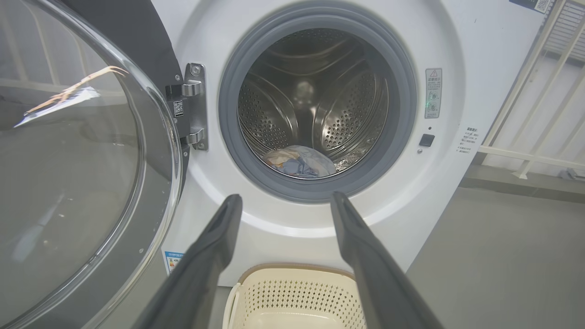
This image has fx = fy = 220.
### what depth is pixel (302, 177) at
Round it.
50 centimetres

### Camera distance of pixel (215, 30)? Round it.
29 centimetres

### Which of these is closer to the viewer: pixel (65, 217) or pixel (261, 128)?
Pixel (65, 217)

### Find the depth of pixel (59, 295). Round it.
20 centimetres

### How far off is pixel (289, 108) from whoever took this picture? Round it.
64 centimetres

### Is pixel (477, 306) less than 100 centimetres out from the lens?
Yep

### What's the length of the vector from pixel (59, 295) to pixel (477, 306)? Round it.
86 centimetres

